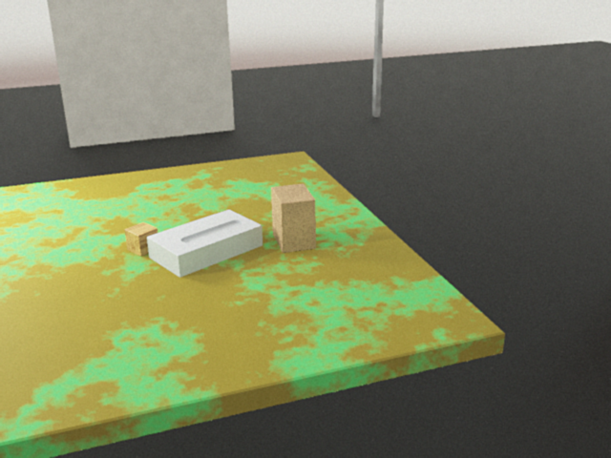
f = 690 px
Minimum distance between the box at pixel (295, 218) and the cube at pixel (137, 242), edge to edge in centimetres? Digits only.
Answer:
16.7
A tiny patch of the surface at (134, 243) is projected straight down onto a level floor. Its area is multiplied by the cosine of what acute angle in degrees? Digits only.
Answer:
90
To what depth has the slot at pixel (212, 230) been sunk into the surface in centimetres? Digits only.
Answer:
0.5
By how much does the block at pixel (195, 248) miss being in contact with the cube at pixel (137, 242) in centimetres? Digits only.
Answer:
1.1
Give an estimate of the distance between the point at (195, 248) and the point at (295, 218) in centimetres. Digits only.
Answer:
14.5
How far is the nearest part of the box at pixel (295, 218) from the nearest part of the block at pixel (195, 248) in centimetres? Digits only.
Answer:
2.2
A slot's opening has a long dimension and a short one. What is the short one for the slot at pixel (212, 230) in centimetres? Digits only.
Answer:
2.2
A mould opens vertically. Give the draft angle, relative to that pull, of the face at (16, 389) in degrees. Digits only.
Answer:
90
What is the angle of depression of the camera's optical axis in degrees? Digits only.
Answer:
25
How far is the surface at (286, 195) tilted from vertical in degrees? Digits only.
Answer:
90
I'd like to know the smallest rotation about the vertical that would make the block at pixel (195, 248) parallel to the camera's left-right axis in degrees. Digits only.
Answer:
42
